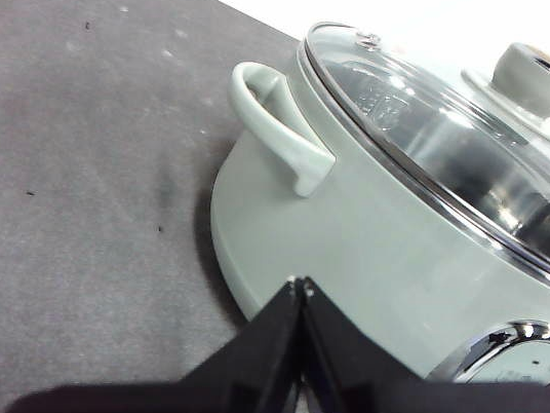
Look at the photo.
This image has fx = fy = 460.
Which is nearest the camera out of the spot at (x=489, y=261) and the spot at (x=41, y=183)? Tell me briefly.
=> The spot at (x=489, y=261) is the nearer one.
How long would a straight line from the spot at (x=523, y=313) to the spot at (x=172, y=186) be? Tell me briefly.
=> About 0.231 meters.
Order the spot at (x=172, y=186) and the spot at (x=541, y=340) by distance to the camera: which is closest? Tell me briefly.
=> Looks like the spot at (x=541, y=340).
